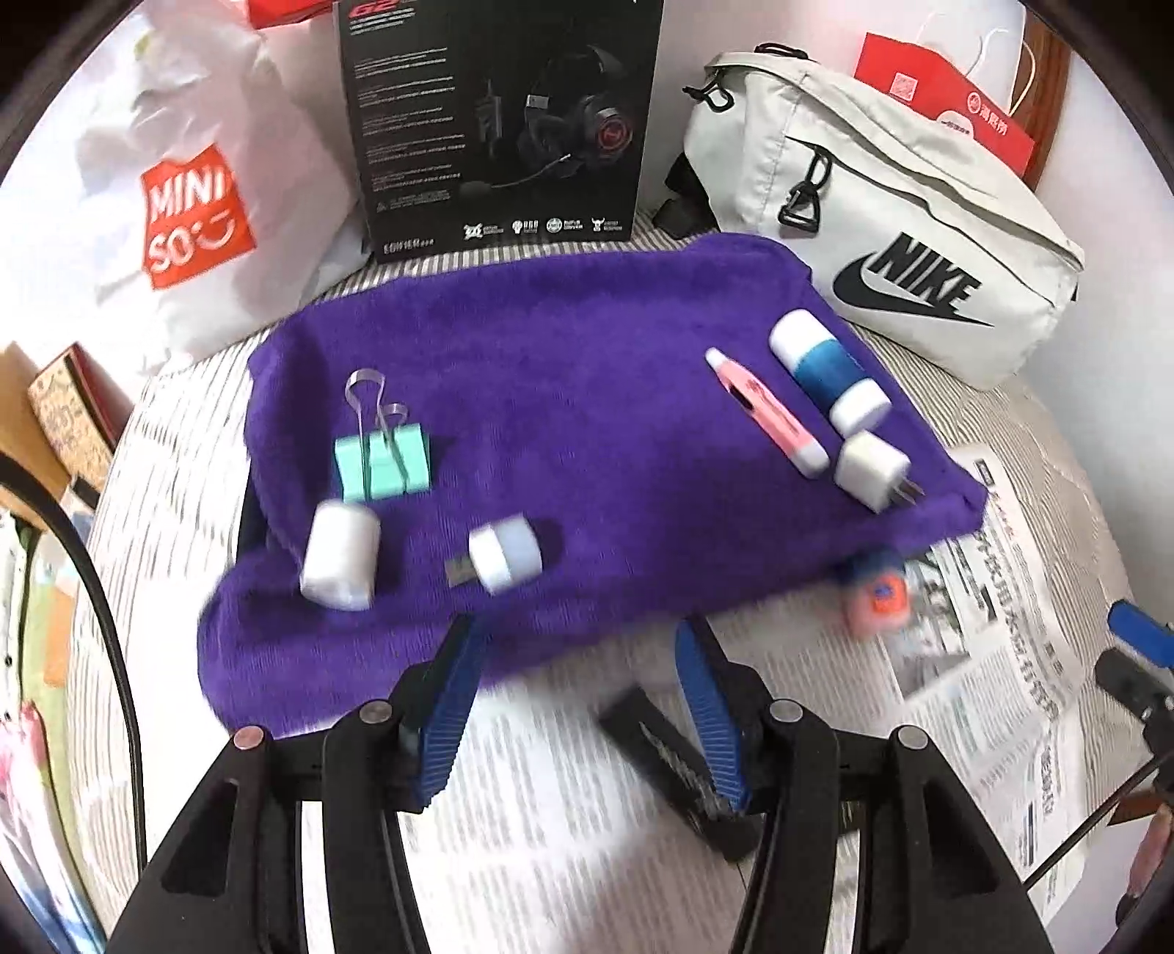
1. If this image were split down the middle into two tiles, which tile would hold the mint binder clip, right or left?
left
2. If you cut the photo vertically between the white cylinder seen at (340, 558) and the white charger, would the white charger be on the left-hand piece?
no
3. If this picture were rotated 180 degrees, would the white cylinder seen at (340, 558) end up to the right or left of the white charger?
right
4. When adding a border on one side to centre the blue-and-white tube, which side gets the border, left or right?
right
5. Suppose the robot wants the mint binder clip dead centre in its view. Should it rotate the camera left or right?
left
